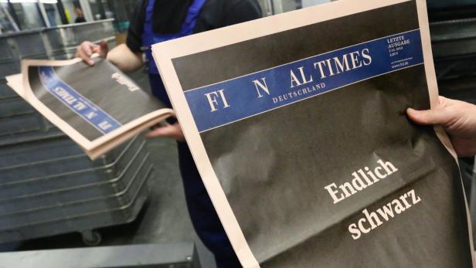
The actual length of the folded newspaper at column 88, row 101 is close to 37.0 cm.
From the viewpoint of this photo, the folded newspaper at column 88, row 101 is 91.7 cm away.
